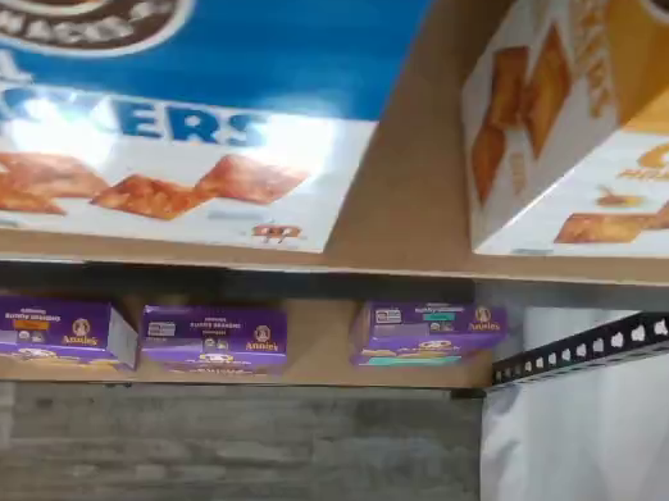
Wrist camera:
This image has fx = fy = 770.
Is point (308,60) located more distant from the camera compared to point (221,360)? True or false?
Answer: false
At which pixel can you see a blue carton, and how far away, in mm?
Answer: (148,82), 173 mm
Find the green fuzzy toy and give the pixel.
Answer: This image doesn't seem to have a green fuzzy toy in it.
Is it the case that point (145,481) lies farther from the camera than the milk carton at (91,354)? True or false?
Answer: This image doesn't seem to have a milk carton in it.
